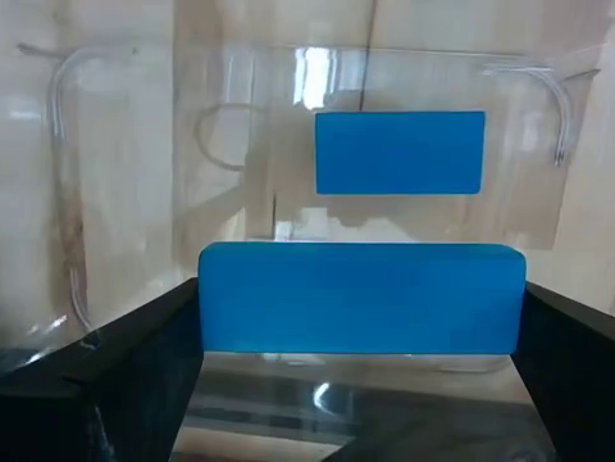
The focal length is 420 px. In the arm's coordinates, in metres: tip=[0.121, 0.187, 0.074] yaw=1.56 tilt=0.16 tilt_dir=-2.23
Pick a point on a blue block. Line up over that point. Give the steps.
Blue block: at (361, 298)
Going straight down, the gripper lands at: (365, 298)
Gap right in the image ≈ 0.000 m
Gap up in the image ≈ 0.006 m
Image right, in the arm's axes = (cos(yaw), sin(yaw)) = (cos(1.56), sin(1.56)) = (0.011, 1.000)
Image up, in the arm's axes = (-sin(yaw), cos(yaw)) = (-1.000, 0.011)
Move = gap right × image right + gap up × image up = 0.000 × (0.011, 1.000) + 0.006 × (-1.000, 0.011) = (-0.006, 0.000) m
New position = tip + move = (0.121, 0.187) + (-0.006, 0.000) = (0.115, 0.187) m
Length of the move = √((-0.006)² + 0.000²) = 0.006 m
Lined up to begin with (within 0.02 m)? 0.006 < 0.02, so yes
